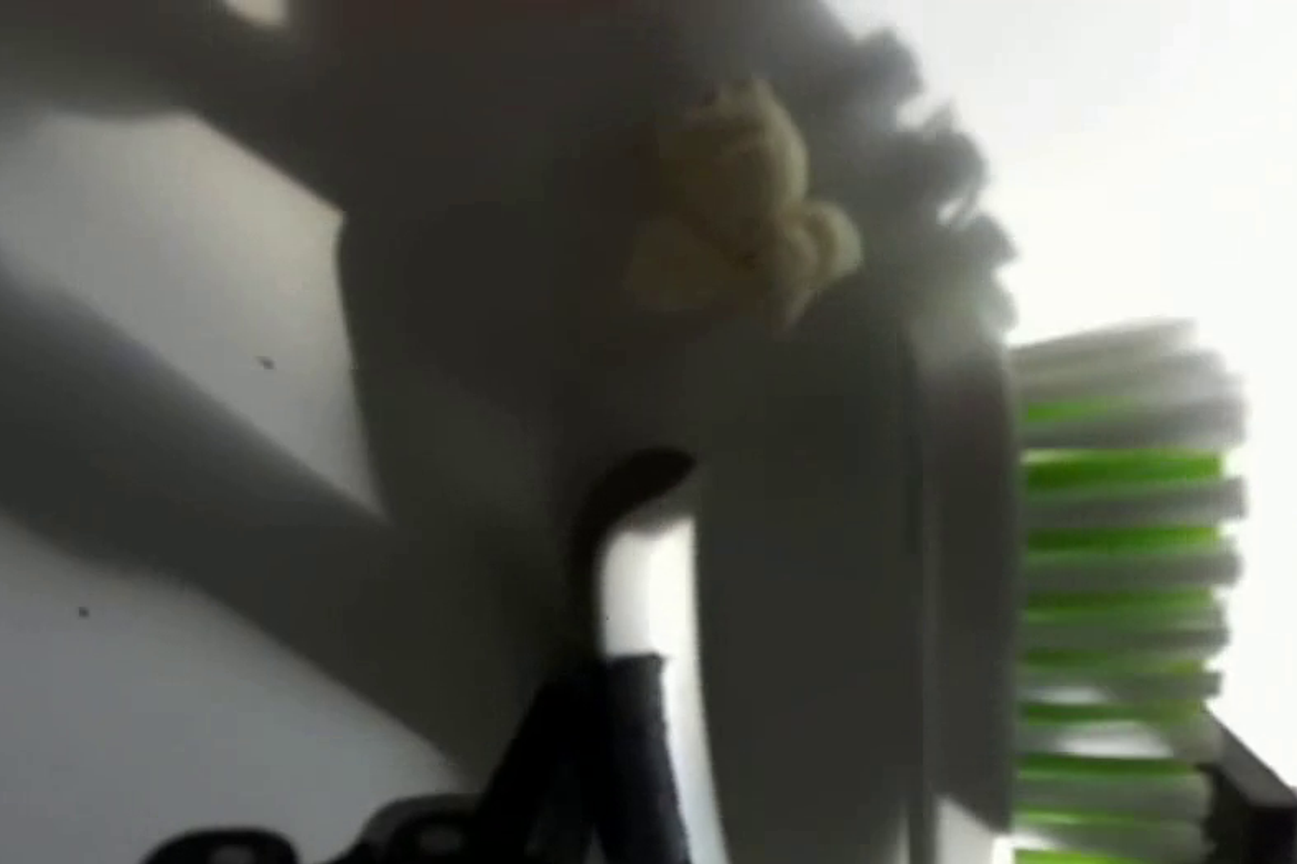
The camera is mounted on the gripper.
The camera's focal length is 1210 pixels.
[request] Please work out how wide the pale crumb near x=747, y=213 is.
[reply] Approximately 22mm.
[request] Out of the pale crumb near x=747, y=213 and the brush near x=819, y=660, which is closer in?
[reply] The pale crumb.
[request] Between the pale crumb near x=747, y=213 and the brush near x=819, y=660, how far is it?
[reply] Approximately 57mm.
